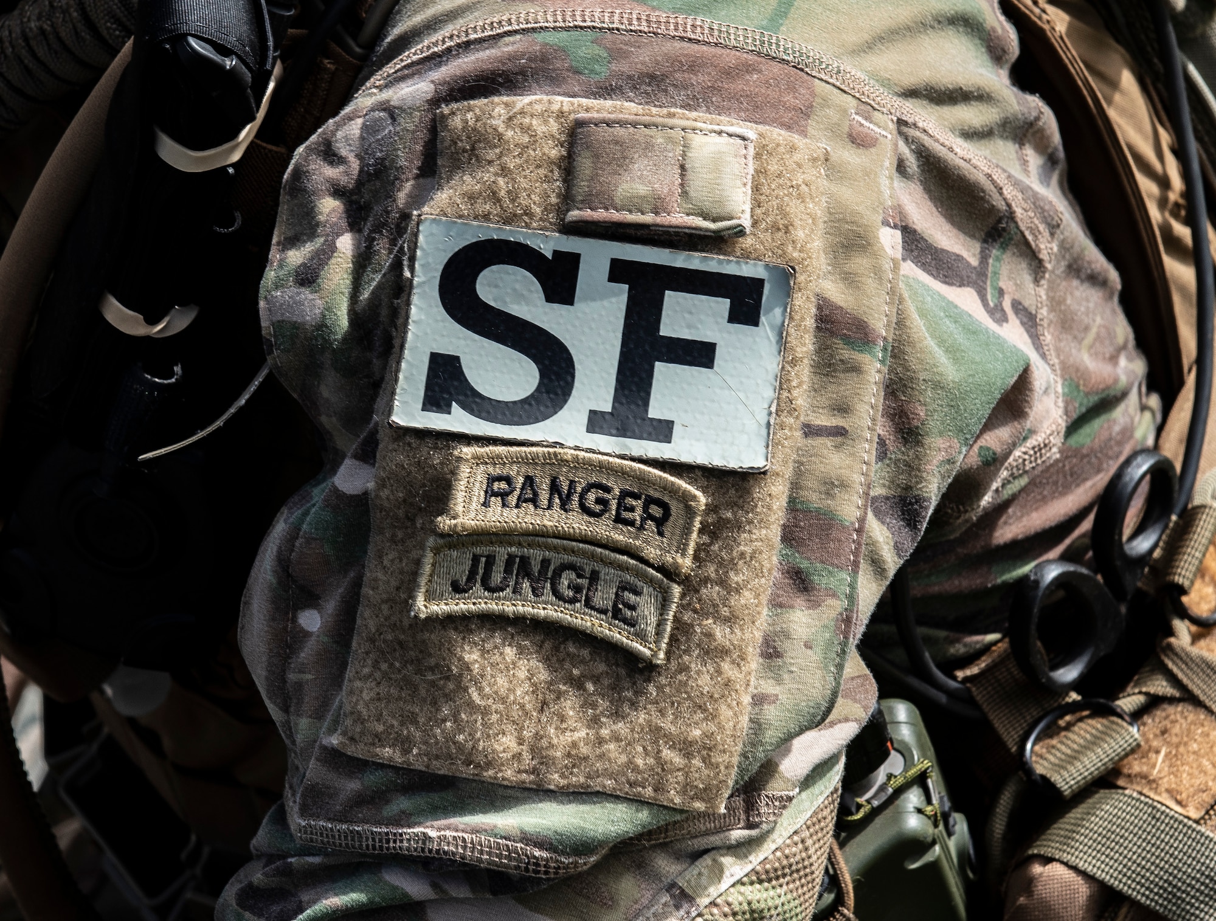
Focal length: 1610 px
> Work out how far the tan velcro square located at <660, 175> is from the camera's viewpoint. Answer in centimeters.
38.3
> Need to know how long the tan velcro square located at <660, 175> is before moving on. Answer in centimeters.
4.3
